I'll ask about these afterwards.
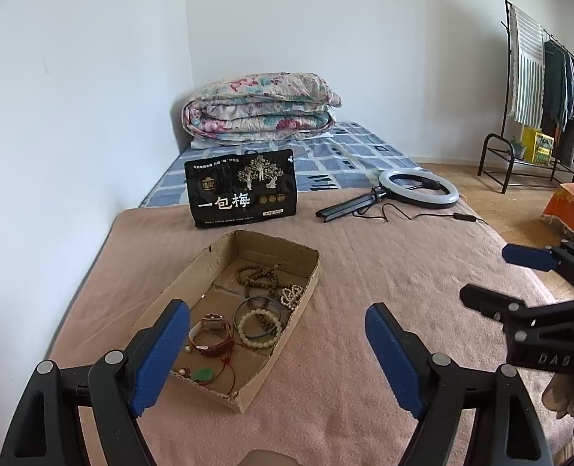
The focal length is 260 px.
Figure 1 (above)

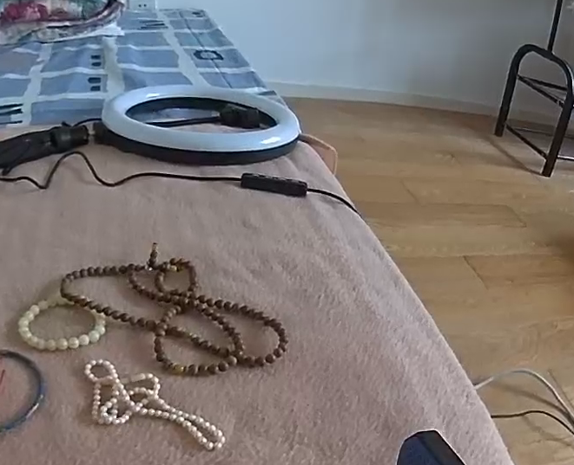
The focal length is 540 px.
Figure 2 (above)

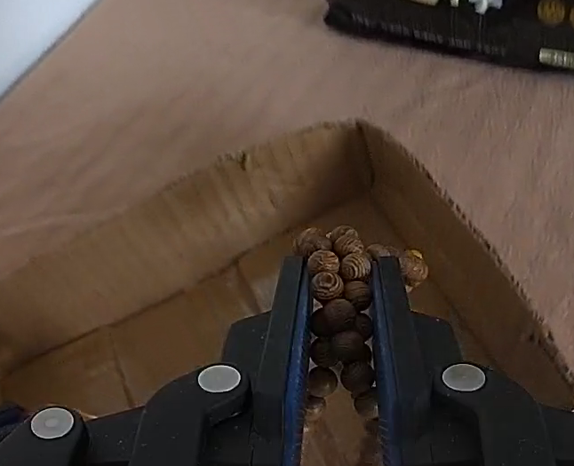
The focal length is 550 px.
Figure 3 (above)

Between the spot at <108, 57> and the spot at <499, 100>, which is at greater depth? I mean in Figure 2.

spot at <499, 100>

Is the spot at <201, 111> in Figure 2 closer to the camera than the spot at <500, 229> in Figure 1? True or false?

true

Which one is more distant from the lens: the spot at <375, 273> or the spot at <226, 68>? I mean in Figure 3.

spot at <226, 68>

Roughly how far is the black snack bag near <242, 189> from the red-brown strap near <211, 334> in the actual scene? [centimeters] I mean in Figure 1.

32.1

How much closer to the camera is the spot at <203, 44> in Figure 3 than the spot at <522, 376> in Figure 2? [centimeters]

45.2

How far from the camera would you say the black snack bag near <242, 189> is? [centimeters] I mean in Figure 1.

55.6

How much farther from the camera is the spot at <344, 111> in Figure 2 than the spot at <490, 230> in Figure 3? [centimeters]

155.1

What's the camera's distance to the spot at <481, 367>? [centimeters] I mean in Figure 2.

85.0

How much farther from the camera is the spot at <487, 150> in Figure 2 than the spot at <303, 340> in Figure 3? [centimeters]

164.5

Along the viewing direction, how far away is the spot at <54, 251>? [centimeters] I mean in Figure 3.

24.4

